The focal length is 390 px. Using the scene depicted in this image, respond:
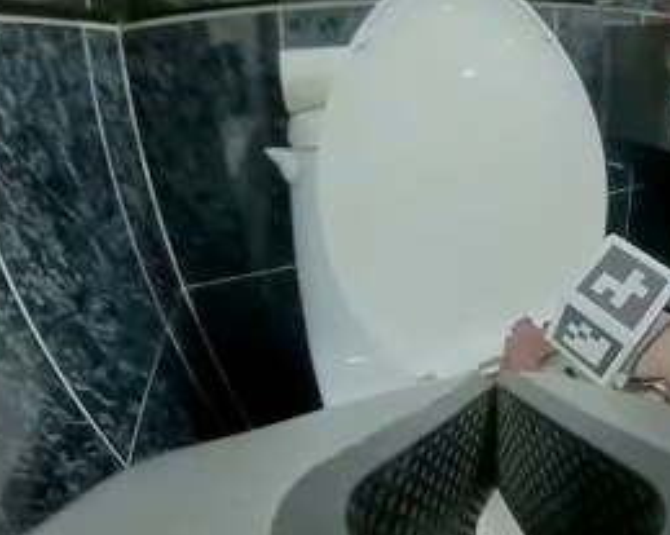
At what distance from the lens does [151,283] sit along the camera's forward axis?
57.4 centimetres

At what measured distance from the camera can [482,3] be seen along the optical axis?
34.0 centimetres

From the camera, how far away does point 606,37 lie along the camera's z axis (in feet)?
1.691

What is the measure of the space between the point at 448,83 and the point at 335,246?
0.206 metres

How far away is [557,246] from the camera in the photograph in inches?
16.49

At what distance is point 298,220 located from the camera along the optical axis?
51.8 centimetres

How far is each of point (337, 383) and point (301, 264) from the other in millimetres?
158

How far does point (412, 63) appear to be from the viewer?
359 mm

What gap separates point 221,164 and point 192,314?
0.268 meters

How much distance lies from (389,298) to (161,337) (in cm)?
33.9

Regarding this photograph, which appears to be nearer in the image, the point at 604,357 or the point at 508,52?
the point at 604,357

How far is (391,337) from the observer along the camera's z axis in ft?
1.419

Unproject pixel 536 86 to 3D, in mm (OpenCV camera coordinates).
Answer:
(218, -203, 366)

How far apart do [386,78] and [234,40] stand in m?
0.279

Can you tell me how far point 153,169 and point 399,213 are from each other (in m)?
0.401

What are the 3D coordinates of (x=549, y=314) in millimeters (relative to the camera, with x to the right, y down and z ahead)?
(257, 68, 441)

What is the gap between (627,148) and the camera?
0.634m

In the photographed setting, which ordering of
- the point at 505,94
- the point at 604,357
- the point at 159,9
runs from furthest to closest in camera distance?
the point at 159,9
the point at 505,94
the point at 604,357

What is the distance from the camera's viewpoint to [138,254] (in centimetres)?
54.9

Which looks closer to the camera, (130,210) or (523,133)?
(523,133)

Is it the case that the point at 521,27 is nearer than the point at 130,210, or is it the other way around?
the point at 521,27

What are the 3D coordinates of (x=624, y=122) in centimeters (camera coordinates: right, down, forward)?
(52.3, -25.8, 54.9)

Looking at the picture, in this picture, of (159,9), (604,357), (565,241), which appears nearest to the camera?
(604,357)
